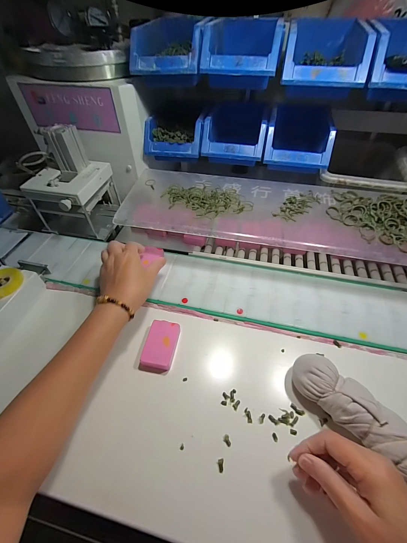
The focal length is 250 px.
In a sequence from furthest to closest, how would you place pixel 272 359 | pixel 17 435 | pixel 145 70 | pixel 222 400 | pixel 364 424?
pixel 145 70, pixel 272 359, pixel 222 400, pixel 364 424, pixel 17 435

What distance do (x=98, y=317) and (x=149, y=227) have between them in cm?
17.9

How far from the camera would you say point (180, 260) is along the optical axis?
490 millimetres

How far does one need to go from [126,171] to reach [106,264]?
29.1 cm

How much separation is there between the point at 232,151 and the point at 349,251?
0.290 m

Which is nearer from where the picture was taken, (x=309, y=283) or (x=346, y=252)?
(x=346, y=252)

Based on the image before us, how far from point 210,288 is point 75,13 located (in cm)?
57.8

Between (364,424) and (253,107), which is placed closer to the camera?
(364,424)

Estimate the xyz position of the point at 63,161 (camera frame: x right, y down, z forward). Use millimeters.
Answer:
(-284, -224, 496)

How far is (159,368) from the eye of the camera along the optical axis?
348mm

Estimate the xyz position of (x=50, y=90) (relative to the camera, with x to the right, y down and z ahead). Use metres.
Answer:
(-0.299, -0.355, 0.479)

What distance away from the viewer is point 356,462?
215mm

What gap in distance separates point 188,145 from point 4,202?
18.09 inches

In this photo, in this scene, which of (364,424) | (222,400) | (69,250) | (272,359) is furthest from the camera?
(69,250)

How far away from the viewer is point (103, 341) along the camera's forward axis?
1.009ft

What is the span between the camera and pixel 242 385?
1.113 ft

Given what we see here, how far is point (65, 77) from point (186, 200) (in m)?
0.340

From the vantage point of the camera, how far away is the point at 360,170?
60.0 cm

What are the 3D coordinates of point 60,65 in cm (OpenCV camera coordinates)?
(-26.1, -37.7, 44.9)

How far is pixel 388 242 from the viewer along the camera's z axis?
376mm

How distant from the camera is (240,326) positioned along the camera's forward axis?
1.315ft

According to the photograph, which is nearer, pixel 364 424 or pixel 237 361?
pixel 364 424

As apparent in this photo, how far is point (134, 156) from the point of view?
1.774 ft
